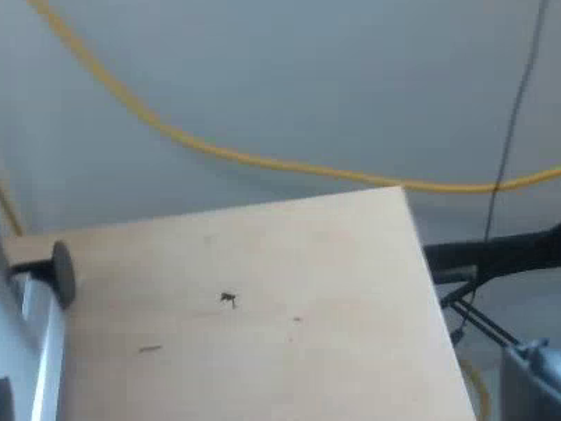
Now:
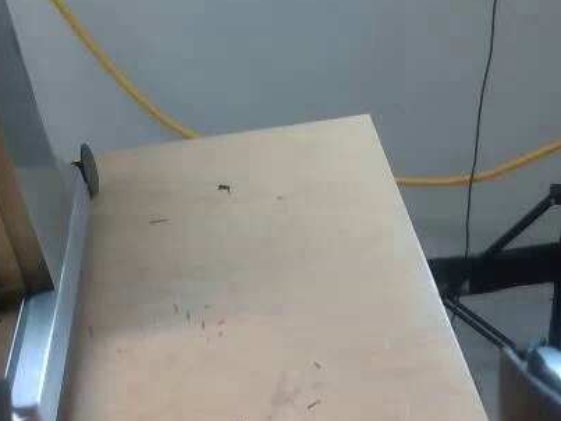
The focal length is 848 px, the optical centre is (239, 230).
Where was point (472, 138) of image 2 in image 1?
[500, 143]
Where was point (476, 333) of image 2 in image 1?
[485, 337]
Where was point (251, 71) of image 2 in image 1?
[252, 71]
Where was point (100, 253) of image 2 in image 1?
[79, 397]
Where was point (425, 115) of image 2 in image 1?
[449, 118]
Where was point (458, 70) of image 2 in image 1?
[490, 72]
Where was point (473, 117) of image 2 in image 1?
[503, 121]
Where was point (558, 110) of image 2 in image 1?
out of view
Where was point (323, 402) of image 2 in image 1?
out of view
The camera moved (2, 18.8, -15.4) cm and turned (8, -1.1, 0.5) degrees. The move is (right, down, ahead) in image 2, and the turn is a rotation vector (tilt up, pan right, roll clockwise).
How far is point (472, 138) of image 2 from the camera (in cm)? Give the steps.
Match in image 1: (500, 143)
Lens distortion: small
Corrected for the turn = (500, 143) rotated by (-8, 1.1, -0.5) degrees = (516, 259)
Parallax in y = 259 - 138 = 121 px
Pixels from centre = 259 - 230 = 29 px
Depth = (focal length * move down - pixels from centre * move ahead) / parallax = (848 * 18.8 - 29 * (-15.4)) / 121 = (15942.4 - (-446.6)) / 121 = 16389 / 121 = 135.4 cm
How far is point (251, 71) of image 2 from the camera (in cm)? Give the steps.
Match in image 1: (252, 71)
Lens distortion: small
Corrected for the turn = (252, 71) rotated by (-8, 1.1, -0.5) degrees = (267, 191)
Parallax in y = 191 - 71 = 120 px
Pixels from centre = 191 - 230 = -39 px
Depth = (focal length * move down - pixels from centre * move ahead) / parallax = (848 * 18.8 - (-39) * (-15.4)) / 120 = (15942.4 - 600.6) / 120 = 15341.8 / 120 = 127.8 cm
